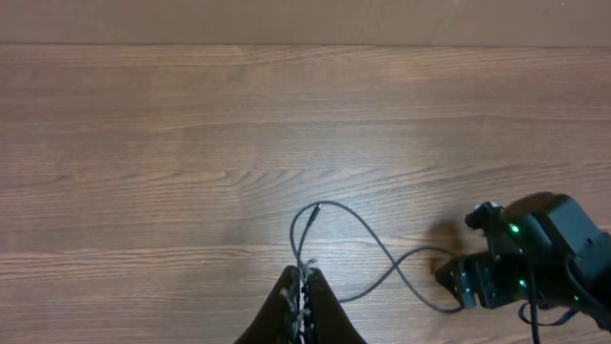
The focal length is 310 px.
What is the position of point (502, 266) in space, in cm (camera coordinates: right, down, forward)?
(25.2, 12.0, 39.5)

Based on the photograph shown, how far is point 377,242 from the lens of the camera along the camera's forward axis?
1.700ft

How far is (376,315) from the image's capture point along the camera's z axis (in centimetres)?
48.7

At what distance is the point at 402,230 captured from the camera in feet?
1.726

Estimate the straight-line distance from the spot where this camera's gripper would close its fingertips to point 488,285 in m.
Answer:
0.403

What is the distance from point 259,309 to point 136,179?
0.294 meters

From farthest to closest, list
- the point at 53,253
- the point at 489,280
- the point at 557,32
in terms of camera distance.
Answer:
the point at 557,32, the point at 53,253, the point at 489,280

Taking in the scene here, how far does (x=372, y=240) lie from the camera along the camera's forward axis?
0.518 meters

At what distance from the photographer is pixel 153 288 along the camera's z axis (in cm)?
47.5

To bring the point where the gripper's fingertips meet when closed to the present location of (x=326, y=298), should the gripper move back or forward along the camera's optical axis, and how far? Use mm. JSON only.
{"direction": "back", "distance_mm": 24}

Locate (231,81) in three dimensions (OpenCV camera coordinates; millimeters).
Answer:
(-140, -170, 579)

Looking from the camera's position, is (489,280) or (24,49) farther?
(24,49)

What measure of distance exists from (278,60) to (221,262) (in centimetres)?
38.2

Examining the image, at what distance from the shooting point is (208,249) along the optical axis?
0.496 metres

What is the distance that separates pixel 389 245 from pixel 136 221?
415 mm

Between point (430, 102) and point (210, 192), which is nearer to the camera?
point (210, 192)

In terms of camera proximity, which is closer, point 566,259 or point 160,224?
point 566,259

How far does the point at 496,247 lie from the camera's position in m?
0.401

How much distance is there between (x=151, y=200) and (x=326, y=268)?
30.7 centimetres

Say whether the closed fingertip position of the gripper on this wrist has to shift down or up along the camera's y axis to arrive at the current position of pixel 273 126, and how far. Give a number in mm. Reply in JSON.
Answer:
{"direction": "up", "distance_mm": 116}

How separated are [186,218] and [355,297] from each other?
0.987 feet

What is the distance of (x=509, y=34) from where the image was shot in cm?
61.2

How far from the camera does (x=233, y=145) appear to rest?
1.791 feet

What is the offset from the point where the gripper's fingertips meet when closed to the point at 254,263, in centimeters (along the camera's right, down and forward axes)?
(-8.2, 11.1, 40.0)

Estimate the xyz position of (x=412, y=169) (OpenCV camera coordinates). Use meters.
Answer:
(0.191, -0.005, 0.557)

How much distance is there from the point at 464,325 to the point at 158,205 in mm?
532

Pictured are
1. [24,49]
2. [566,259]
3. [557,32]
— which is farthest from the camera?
[557,32]
